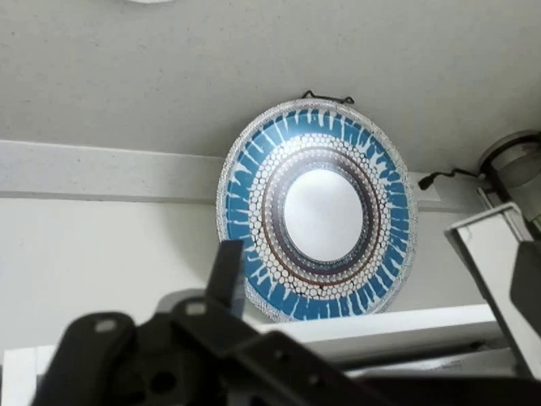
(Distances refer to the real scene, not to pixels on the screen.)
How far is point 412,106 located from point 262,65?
0.347 m

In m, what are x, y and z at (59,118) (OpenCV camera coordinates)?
(-0.340, -0.136, 0.813)

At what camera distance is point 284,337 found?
9.9 cm

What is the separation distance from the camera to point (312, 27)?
78.3 cm

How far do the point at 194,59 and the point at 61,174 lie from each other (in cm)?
29.3

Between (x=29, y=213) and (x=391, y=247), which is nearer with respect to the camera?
(x=29, y=213)

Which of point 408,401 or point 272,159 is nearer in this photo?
point 408,401

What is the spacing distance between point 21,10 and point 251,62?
33.0cm

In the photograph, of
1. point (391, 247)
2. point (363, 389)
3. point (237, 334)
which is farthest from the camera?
point (391, 247)

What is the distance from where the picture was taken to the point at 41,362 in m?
0.330

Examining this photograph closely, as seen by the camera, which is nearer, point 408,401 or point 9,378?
point 408,401

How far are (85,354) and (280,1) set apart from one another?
2.337 ft

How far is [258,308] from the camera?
823 mm

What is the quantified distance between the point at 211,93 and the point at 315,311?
16.31 inches

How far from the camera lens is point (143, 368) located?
0.110 metres

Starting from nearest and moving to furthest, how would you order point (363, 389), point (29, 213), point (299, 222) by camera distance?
point (363, 389)
point (29, 213)
point (299, 222)

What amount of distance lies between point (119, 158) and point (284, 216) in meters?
0.311

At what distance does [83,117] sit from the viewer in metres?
0.825

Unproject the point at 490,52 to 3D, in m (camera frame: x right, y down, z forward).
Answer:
(0.409, -0.281, 0.923)

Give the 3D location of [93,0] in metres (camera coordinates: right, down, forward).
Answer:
(-0.234, -0.268, 0.667)

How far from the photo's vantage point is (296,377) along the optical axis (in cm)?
8.6

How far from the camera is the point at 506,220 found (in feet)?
0.846

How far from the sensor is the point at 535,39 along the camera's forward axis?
0.924m
